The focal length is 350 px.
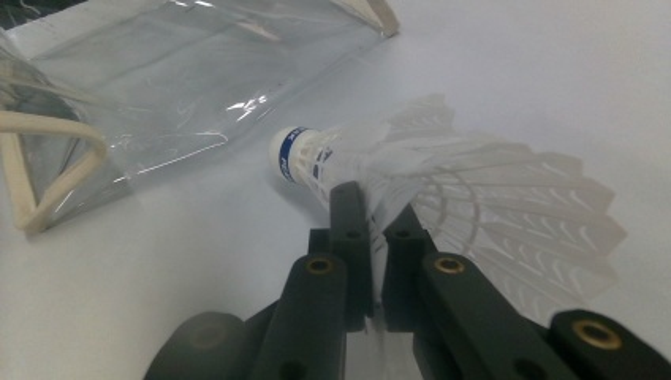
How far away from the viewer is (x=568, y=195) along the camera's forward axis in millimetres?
136

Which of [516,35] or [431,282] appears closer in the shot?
[431,282]

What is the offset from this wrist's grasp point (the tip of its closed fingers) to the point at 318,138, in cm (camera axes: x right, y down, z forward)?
(-1.6, -2.9, 3.9)

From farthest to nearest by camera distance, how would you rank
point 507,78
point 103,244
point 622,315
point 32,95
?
point 32,95
point 507,78
point 103,244
point 622,315

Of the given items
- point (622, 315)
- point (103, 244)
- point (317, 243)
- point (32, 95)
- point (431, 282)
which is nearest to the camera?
point (431, 282)

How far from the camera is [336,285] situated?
0.06 m

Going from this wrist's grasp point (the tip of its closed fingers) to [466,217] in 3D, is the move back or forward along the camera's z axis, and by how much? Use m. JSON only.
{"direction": "forward", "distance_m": 0.023}

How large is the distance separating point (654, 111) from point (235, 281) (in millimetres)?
208

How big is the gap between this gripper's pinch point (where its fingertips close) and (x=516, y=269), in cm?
5.7

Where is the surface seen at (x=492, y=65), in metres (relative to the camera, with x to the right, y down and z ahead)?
(0.092, -0.072, 0.198)

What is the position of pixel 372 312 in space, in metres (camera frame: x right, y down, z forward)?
(0.008, 0.028, 0.077)

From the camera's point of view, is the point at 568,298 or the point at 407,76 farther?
the point at 407,76

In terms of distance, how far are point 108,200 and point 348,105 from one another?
0.14 meters

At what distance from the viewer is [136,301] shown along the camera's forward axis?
14.7 cm

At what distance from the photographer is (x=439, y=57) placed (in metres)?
0.21

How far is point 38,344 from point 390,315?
15.6cm

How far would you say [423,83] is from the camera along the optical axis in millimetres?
199

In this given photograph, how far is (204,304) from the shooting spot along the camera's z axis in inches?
5.55

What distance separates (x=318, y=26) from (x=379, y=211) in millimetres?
203

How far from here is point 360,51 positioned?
0.23 metres

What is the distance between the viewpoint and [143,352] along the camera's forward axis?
134 millimetres

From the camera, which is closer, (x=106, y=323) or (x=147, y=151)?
(x=106, y=323)

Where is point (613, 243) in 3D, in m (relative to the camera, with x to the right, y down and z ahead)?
(0.101, 0.019, 0.123)

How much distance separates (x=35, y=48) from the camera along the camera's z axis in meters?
0.30

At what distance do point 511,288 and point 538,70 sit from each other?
13.8 cm

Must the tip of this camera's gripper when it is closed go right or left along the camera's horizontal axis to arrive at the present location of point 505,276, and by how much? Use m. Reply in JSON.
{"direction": "right", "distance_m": 0.049}

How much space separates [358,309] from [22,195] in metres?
0.20
